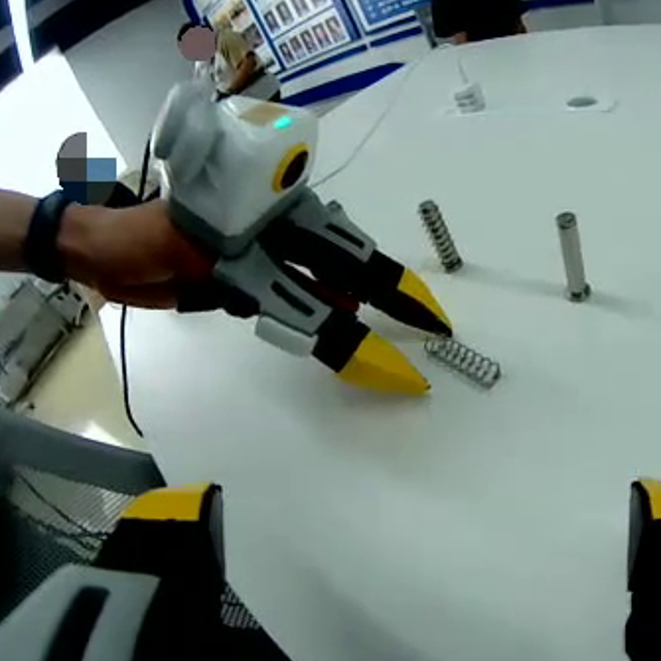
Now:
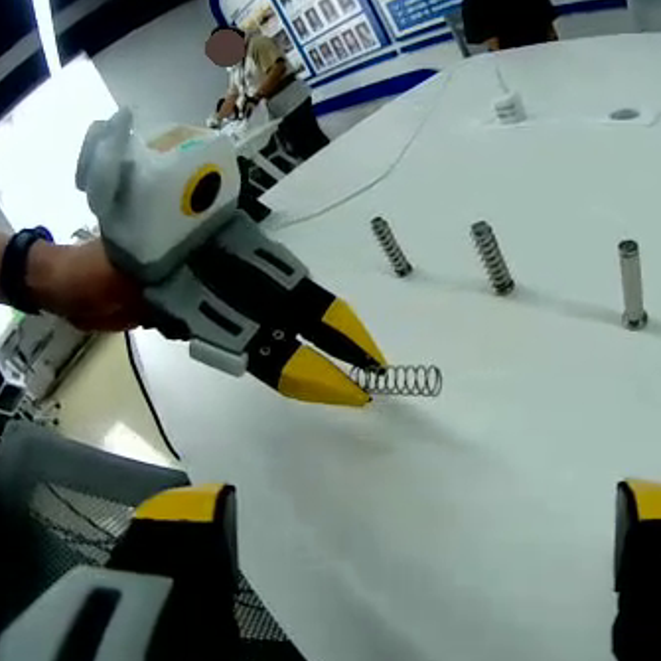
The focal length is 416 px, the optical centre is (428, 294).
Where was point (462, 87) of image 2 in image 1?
[423, 78]
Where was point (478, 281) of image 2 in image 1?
[429, 259]
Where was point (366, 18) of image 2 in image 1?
[336, 12]
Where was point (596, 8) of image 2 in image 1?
[565, 3]
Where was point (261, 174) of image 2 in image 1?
hidden
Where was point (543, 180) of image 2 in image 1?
[498, 164]
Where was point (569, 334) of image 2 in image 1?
[515, 307]
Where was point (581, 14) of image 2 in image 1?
[549, 9]
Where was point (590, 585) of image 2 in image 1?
[537, 551]
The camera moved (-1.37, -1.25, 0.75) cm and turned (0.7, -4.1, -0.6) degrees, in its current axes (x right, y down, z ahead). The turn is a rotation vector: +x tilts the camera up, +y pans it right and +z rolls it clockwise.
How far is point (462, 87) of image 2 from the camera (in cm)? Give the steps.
Same point in image 1: (423, 78)
Lens distortion: too large to triangulate
Depth: about 84.3 cm
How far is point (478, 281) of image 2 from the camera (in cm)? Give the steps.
Same point in image 1: (429, 259)
Lens distortion: small
Without the rotation = (429, 259) rotated by (-0.7, 4.1, 0.6) degrees = (459, 264)
Disparity in x = 459 - 478 = -19 px
Pixels from centre = 459 - 428 = 31 px
Depth = (focal length * move right - pixels from centre * move ahead) / disparity = (416 * (-1.37) - 31 * 0.75) / (-19) = (-569.92 - 23.25) / (-19) = -593.17 / (-19) = 31.2 cm
